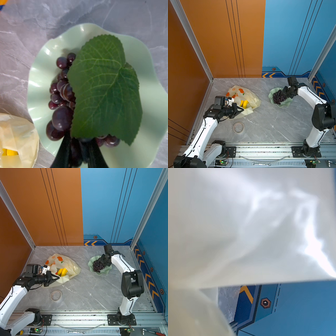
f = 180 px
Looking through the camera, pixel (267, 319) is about 836 mm away.
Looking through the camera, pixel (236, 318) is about 859 mm away.
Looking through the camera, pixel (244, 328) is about 850 mm away.
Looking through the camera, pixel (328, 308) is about 794 mm away.
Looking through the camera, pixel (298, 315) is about 813 mm away.
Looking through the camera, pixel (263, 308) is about 848 mm away.
